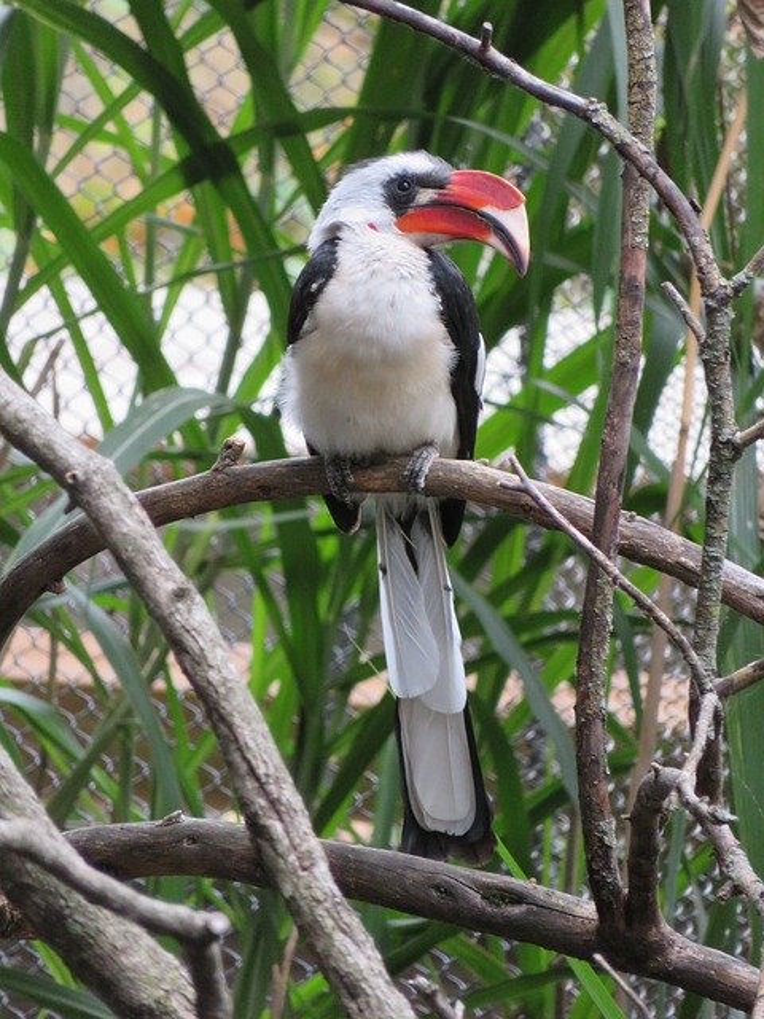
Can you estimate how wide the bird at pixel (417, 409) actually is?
about 9.3 cm

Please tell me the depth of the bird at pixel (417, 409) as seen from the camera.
about 113.1 cm

